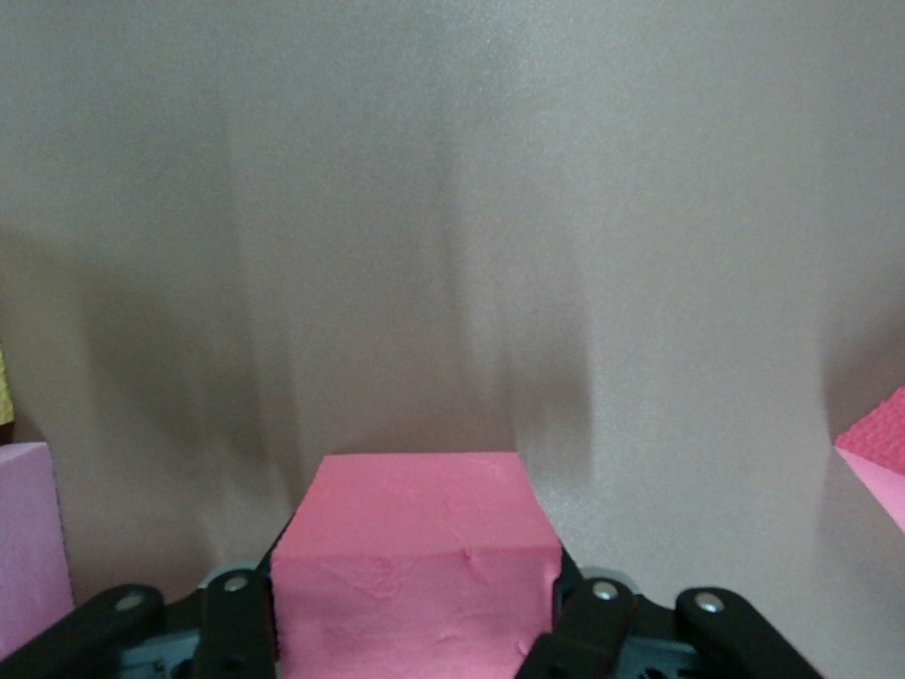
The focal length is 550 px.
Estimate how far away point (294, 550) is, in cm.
10.9
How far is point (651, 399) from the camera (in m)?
0.168
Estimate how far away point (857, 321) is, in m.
0.167
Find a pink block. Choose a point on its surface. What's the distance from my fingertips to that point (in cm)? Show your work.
Where the fingertips would meet: pixel (422, 552), depth ≈ 16.4 cm
Pink block: pixel (416, 562), depth ≈ 10.9 cm
Forward = object depth - fingertip depth = 10.9 - 16.4 = -5.5 cm
Right of the fingertips ≈ 0.2 cm
Down from the fingertips ≈ -1.9 cm
Straight-line distance = sqrt(forward^2 + right^2 + down^2) = sqrt((-5.5)^2 + 0.2^2 + (-1.9)^2) = 5.8 cm
